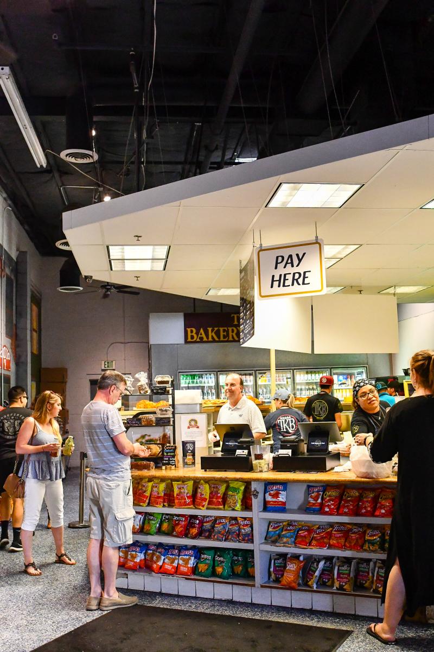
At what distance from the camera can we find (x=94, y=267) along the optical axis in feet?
23.9

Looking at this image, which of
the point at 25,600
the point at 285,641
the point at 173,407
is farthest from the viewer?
the point at 173,407

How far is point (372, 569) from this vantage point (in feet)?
13.2

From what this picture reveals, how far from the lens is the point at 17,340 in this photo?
37.2ft

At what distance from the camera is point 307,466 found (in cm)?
448

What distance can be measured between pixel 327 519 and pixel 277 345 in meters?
3.76

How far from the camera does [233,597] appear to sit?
14.3ft

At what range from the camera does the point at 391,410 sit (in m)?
3.61

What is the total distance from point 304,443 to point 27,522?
100 inches

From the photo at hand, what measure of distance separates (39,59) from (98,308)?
8516 mm

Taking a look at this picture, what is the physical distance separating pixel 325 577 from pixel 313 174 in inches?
116

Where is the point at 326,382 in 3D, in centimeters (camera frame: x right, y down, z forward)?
(149, 78, 802)

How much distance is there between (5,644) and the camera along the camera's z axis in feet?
12.2

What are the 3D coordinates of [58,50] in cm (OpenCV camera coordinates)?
(-185, -321, 684)

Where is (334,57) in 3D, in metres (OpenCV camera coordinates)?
(1.26, -2.88, 6.29)

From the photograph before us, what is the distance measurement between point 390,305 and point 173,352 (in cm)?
533

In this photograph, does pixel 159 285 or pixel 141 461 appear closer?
pixel 141 461

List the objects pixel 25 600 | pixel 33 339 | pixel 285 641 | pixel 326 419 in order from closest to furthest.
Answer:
pixel 285 641 → pixel 25 600 → pixel 326 419 → pixel 33 339

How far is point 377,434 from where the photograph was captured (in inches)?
144

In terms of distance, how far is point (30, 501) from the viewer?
17.3ft

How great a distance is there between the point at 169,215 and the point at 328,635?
139 inches

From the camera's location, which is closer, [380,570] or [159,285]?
[380,570]

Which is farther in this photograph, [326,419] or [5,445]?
[326,419]
